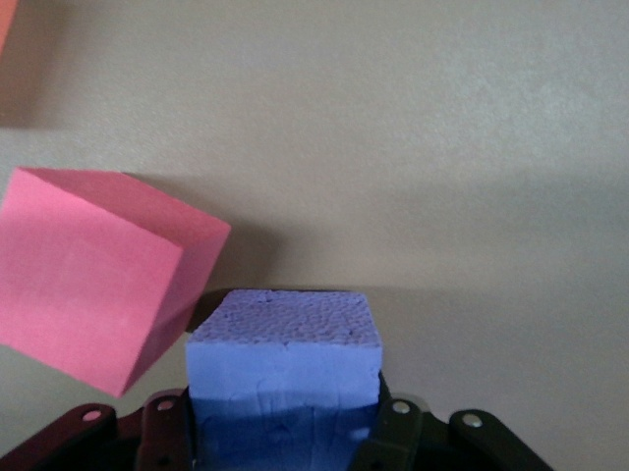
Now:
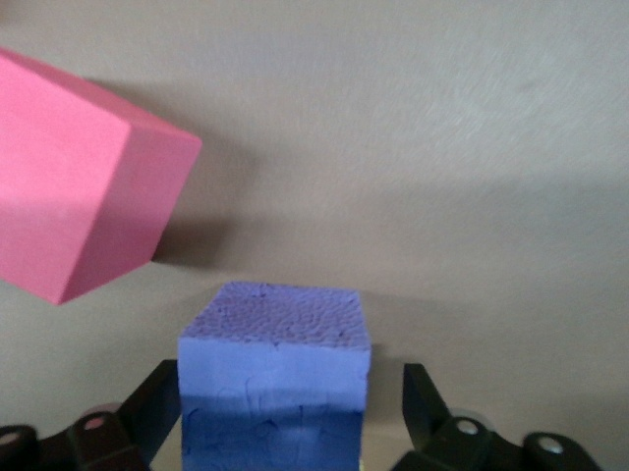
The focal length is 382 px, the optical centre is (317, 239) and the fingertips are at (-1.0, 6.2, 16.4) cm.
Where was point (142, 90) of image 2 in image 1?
[176, 182]
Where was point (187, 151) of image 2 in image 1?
[218, 241]
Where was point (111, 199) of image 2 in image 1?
[164, 306]
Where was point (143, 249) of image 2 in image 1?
[181, 326]
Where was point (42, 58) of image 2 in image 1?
[90, 163]
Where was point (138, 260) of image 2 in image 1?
[176, 335]
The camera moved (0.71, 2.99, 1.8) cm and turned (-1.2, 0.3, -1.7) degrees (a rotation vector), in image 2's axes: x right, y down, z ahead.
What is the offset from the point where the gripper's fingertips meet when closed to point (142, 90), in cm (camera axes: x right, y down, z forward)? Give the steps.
Same point in image 1: (176, 182)
Lens distortion: small
With the camera's turn undone = (176, 182) rotated by (1.2, -0.3, 1.7) degrees = (175, 169)
Disparity in y = 169 - 90 = 79 px
Pixels from centre = 169 - 239 = -70 px
Depth = (focal length * move down - pixels from centre * move ahead) / disparity = (382 * 2.99 - (-70) * 1.8) / 79 = (1142.18 - (-126)) / 79 = 1268.18 / 79 = 16.1 cm
Right of the camera = (x - centre x) * depth / focal length = (142 - 317) * 16.1 / 382 = -7.4 cm
Down from the camera = (y - centre y) * depth / focal length = (90 - 239) * 16.1 / 382 = -6.3 cm
Offset = (right, down, depth) - fingertips = (-7.4, -6.3, 16.1) - (-1.0, 6.2, 16.4) = (-6.4, -12.5, -0.3) cm
Would the fingertips close on that exact spot? no
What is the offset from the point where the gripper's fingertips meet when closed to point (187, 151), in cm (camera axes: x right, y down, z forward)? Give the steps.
Same point in image 1: (218, 241)
Lens distortion: small
With the camera's turn undone = (218, 241) rotated by (1.2, -0.3, 1.7) degrees = (216, 230)
Disparity in y = 230 - 151 = 79 px
Pixels from centre = 230 - 239 = -9 px
Depth = (focal length * move down - pixels from centre * move ahead) / disparity = (382 * 2.99 - (-9) * 1.8) / 79 = (1142.18 - (-16.2)) / 79 = 1158.38 / 79 = 14.7 cm
Right of the camera = (x - centre x) * depth / focal length = (187 - 317) * 14.7 / 382 = -5.0 cm
Down from the camera = (y - centre y) * depth / focal length = (151 - 239) * 14.7 / 382 = -3.4 cm
Offset = (right, down, depth) - fingertips = (-5.0, -3.4, 14.7) - (-1.0, 6.2, 16.4) = (-4.0, -9.6, -1.7) cm
Would the fingertips close on that exact spot? no
